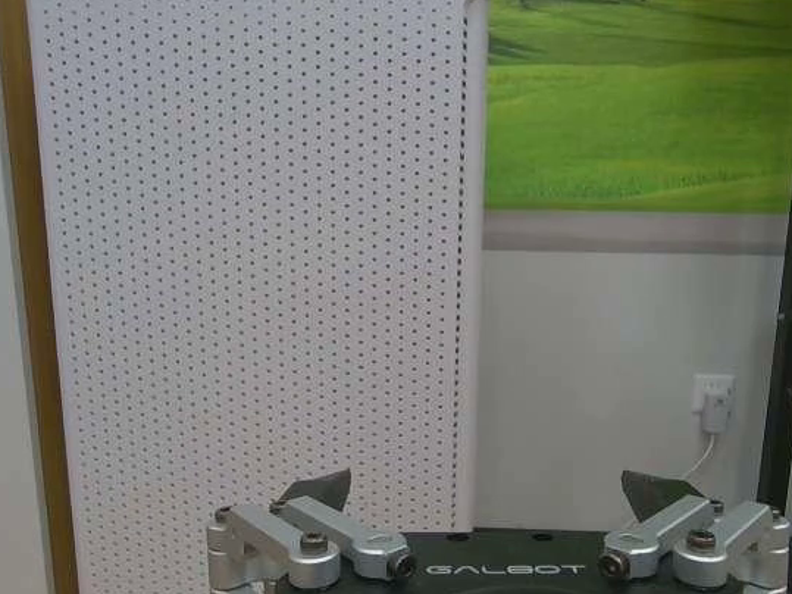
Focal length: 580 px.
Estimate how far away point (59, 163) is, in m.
0.705
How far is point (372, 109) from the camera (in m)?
0.683
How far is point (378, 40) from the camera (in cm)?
67.0
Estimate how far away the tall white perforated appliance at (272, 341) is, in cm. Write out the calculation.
Real span: about 54.4 cm
Endpoints: (58, 341), (476, 341)
Span in pixels = 476 - 58 = 418 px
Distance = focal length * real span / span in pixels = 580 * 54.4 / 418 = 75.5 cm
